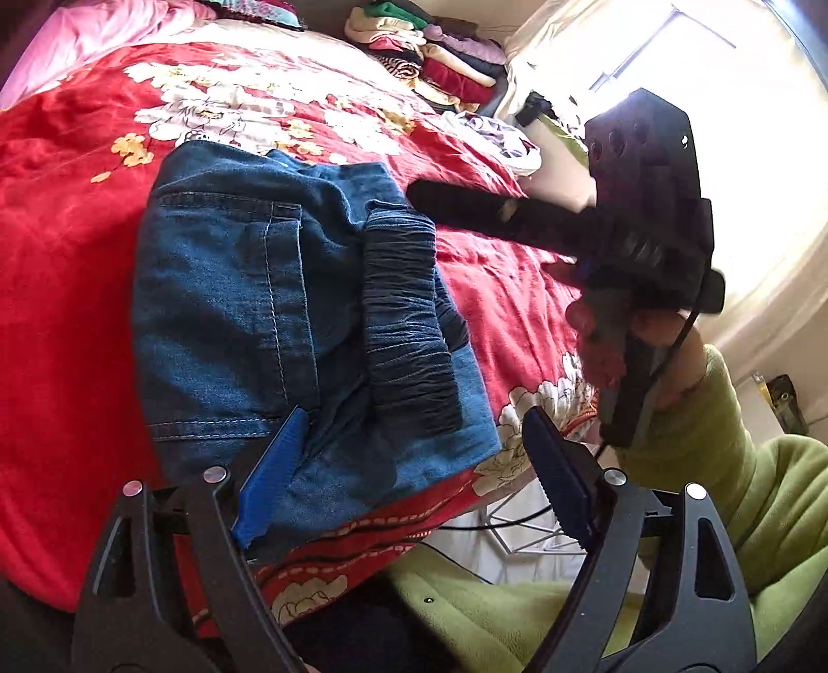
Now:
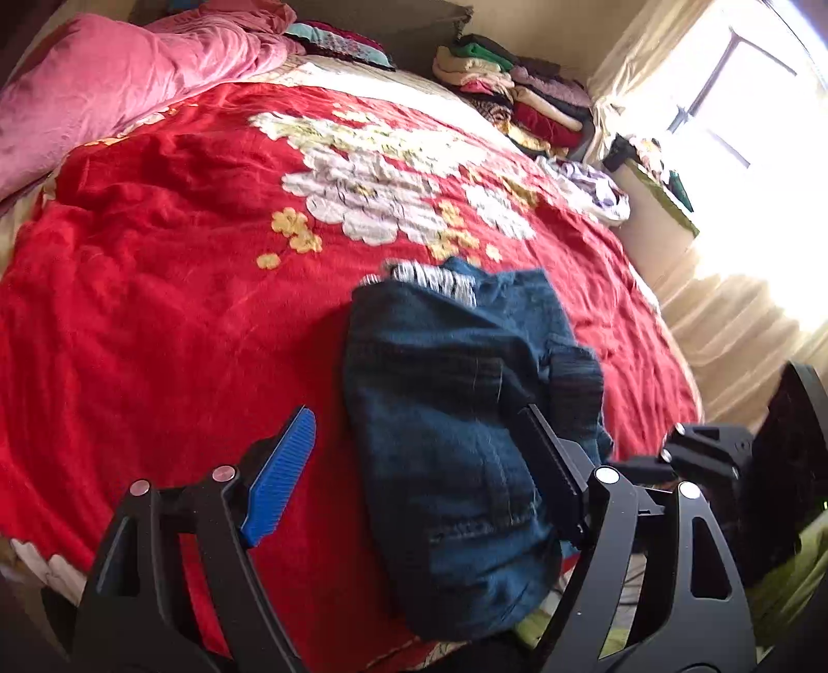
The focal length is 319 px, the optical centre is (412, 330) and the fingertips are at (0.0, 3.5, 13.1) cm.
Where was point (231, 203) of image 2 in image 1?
[86, 138]
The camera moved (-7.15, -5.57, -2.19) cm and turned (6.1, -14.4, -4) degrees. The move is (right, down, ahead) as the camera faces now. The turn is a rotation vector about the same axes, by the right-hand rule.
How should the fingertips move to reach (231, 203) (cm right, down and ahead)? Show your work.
Match in image 1: (86, 138)
Lens distortion: too large to triangulate
Depth by eye ≈ 21.0 cm
Right of the camera ≈ -14.5 cm
Down from the camera ≈ -10.1 cm
From the fingertips = (right, down, depth) - fingertips = (-14.5, -10.1, 21.0) - (0.0, 3.5, 13.1) = (-14.5, -13.6, 7.9) cm
If I closed now, would that point be between the fingertips? no
